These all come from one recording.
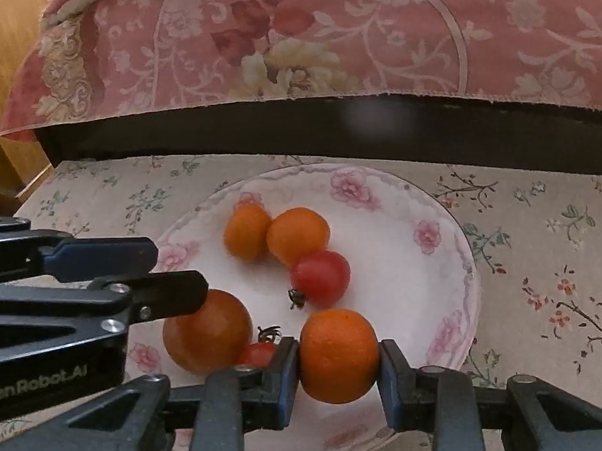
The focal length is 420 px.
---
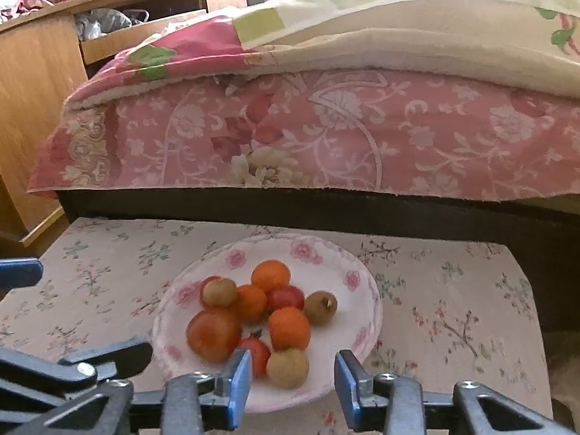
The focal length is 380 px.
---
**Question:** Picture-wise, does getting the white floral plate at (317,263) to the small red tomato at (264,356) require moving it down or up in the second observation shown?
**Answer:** Down

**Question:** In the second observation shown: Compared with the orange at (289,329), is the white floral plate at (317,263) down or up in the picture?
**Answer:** Up

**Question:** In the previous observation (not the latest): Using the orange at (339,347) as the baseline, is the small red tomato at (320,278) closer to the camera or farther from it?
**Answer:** Farther

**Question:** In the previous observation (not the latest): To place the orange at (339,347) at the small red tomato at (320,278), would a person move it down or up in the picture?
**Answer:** Up

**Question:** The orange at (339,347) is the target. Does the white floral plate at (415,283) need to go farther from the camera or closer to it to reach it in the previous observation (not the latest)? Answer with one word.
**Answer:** Closer

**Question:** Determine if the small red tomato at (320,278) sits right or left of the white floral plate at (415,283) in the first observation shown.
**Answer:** Left

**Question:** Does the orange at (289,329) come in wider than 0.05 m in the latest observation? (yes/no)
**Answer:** No

